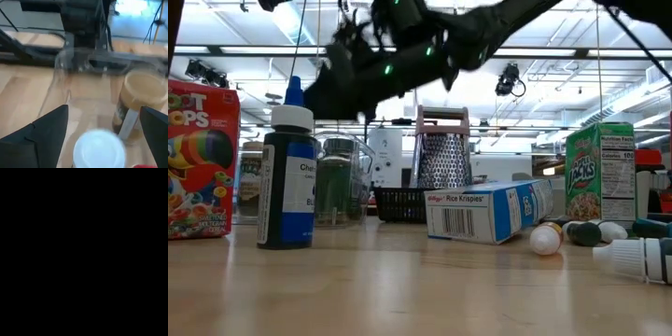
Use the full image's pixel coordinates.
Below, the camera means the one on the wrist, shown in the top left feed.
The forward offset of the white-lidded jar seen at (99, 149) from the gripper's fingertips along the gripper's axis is 0.7 cm.
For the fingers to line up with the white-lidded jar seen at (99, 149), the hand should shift 0.5 cm to the left.
